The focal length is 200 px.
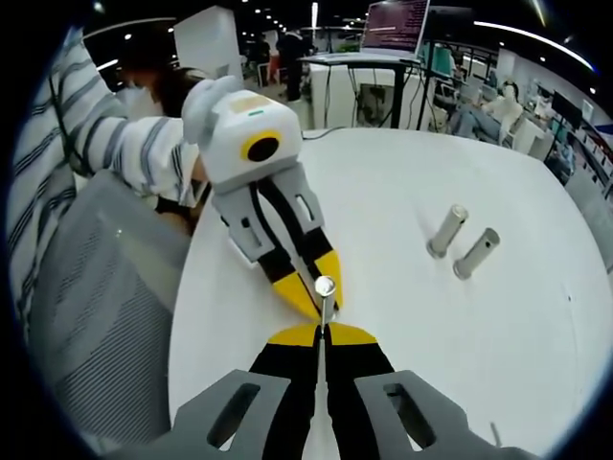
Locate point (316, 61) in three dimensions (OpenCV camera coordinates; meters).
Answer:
(0.000, -0.434, 0.375)

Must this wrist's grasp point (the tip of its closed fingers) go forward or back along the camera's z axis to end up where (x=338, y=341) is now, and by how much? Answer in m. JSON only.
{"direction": "back", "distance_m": 0.035}

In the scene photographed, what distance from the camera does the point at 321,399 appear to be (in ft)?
0.403

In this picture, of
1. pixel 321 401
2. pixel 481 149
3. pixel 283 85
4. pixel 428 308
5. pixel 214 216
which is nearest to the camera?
pixel 321 401

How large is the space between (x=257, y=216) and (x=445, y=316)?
194mm

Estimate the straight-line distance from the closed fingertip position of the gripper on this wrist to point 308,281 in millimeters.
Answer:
70

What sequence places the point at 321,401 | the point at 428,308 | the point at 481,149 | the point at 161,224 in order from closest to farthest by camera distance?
the point at 321,401, the point at 428,308, the point at 161,224, the point at 481,149

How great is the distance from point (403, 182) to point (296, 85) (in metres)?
3.196

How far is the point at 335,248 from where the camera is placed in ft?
0.701

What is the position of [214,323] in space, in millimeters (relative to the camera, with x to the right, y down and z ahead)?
(-99, 86, 166)

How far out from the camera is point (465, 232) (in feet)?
0.707

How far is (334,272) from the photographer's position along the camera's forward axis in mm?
159

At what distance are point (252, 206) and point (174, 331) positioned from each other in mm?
158

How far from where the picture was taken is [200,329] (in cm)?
16.1

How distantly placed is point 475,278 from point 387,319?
0.121 metres

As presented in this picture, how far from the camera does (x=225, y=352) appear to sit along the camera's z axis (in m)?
0.149

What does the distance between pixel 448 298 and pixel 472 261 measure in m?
0.045

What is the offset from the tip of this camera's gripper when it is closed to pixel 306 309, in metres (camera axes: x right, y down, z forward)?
(-0.011, -0.005, 0.022)

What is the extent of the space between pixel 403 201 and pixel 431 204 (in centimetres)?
4.3

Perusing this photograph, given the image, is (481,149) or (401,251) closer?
(401,251)

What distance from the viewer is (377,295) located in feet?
0.585

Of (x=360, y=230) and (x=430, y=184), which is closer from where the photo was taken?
(x=360, y=230)

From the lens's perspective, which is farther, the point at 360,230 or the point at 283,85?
the point at 283,85

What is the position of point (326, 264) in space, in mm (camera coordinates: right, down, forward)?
(8, 23, 158)

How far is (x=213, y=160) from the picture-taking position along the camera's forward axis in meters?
0.105

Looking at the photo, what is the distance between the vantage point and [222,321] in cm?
16.8

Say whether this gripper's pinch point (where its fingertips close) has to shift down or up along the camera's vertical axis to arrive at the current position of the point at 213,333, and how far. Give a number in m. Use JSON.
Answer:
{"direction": "down", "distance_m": 0.032}
